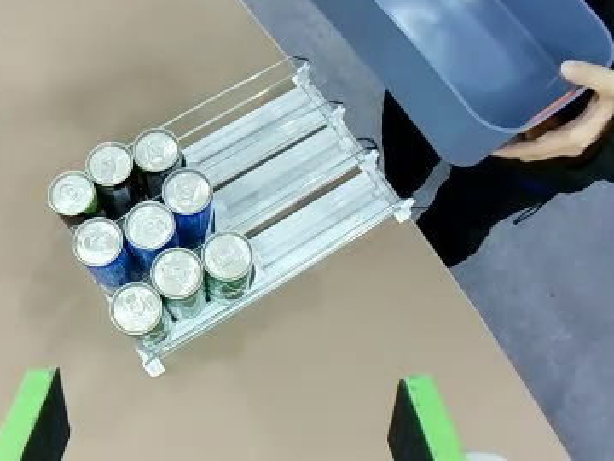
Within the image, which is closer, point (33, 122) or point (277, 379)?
point (277, 379)

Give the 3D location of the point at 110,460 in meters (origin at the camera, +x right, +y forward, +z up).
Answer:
(-0.221, 0.648, -0.267)

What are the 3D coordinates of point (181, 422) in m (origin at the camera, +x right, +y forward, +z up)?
(-0.140, 0.673, -0.222)

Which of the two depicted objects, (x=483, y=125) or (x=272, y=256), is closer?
(x=483, y=125)

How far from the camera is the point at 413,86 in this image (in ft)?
1.709

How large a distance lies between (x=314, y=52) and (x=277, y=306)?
1344 millimetres

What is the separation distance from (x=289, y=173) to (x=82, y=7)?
404 mm

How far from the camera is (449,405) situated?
0.715m

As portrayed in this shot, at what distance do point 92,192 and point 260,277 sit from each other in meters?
0.226

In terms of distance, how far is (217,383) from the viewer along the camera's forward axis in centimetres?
69.1

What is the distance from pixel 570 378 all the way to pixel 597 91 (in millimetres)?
1429

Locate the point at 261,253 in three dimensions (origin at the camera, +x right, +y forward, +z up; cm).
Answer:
(-5.4, 73.9, -2.8)

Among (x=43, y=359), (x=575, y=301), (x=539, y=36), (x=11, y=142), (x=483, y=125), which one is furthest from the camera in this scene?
(x=575, y=301)

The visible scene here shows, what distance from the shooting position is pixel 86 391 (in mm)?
668

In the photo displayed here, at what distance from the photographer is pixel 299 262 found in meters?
0.742

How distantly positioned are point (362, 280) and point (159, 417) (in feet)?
0.959

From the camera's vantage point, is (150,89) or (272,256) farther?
(150,89)

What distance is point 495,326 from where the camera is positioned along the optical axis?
171.1 centimetres

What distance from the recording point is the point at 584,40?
1.760 ft

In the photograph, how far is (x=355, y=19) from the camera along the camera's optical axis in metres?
0.538

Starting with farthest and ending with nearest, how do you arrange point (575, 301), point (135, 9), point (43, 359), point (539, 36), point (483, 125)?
point (575, 301)
point (135, 9)
point (43, 359)
point (539, 36)
point (483, 125)

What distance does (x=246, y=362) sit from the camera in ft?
2.305

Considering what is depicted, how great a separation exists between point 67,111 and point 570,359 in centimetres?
156.0
